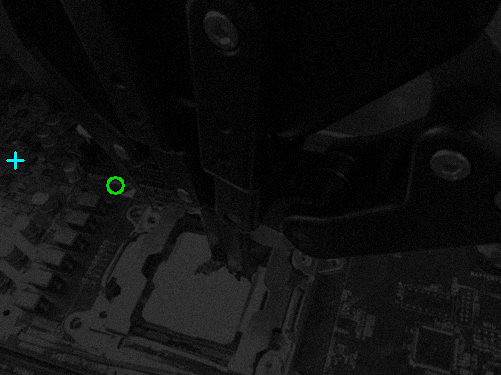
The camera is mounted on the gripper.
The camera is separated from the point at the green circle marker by 22 centimeters.
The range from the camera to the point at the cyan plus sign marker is 24 centimeters.
